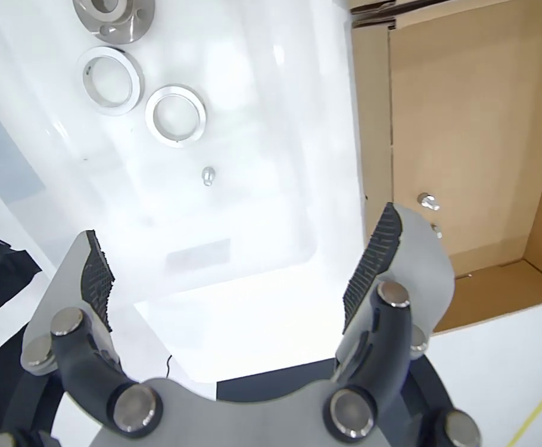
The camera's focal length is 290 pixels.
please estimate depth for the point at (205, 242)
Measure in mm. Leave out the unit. 311
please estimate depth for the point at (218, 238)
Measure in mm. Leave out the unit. 310
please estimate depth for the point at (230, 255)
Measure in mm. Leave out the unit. 325
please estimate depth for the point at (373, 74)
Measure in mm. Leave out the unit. 199
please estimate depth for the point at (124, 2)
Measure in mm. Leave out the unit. 169
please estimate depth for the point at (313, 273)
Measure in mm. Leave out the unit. 355
